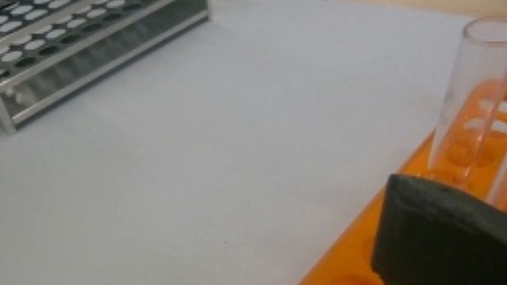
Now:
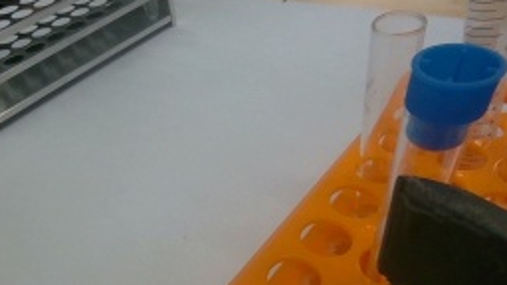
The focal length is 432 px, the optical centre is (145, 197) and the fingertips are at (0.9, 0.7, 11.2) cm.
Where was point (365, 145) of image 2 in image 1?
[433, 158]
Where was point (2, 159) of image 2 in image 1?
[35, 152]
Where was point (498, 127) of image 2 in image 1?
out of view
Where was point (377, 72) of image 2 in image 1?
[460, 81]
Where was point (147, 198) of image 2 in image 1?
[186, 200]
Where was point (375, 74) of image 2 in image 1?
[457, 83]
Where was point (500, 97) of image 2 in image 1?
out of view
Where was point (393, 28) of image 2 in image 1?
[487, 36]
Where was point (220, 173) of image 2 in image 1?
[263, 177]
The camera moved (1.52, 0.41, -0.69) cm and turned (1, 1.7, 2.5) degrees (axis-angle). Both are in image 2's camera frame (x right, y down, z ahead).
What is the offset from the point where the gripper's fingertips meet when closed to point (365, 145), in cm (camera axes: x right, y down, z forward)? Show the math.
Match in image 1: (433, 158)
Lens distortion: small
Corrected for the turn = (433, 158) rotated by (-1, -1.7, -2.5) degrees = (413, 154)
Parallax in x = 413 − 365 = 48 px
Pixels from centre = 413 − 145 = 268 px
Depth = (focal length × move right − pixels from centre × move ahead) ÷ parallax = (432 × 1.52 − 268 × (-0.69)) ÷ 48 = (656.64 − (-184.92)) ÷ 48 = 841.56 ÷ 48 = 17.5 cm
Right of the camera = (x − centre x) × depth ÷ focal length = (365 − 145) × 17.5 ÷ 432 = 8.9 cm
Down from the camera = (y − centre y) × depth ÷ focal length = (145 − 197) × 17.5 ÷ 432 = -2.1 cm
Offset = (right, down, depth) − fingertips = (8.9, -2.1, 17.5) − (0.9, 0.7, 11.2) = (8.0, -2.8, 6.3) cm
Is that point where the fingertips would close? no
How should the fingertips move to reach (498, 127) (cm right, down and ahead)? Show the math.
Match in image 1: out of view, so can't triangulate
Depth ≈ 18.1 cm
Right of the camera = (x − centre x) × depth ÷ focal length = (498 − 145) × 18.1 ÷ 432 = 14.8 cm
Down from the camera = (y − centre y) × depth ÷ focal length = (127 − 197) × 18.1 ÷ 432 = -2.9 cm
Offset = (right, down, depth) − fingertips = (14.8, -2.9, 18.1) − (0.9, 0.7, 11.2) = (13.9, -3.6, 6.9) cm
Is that point where the fingertips would close? no
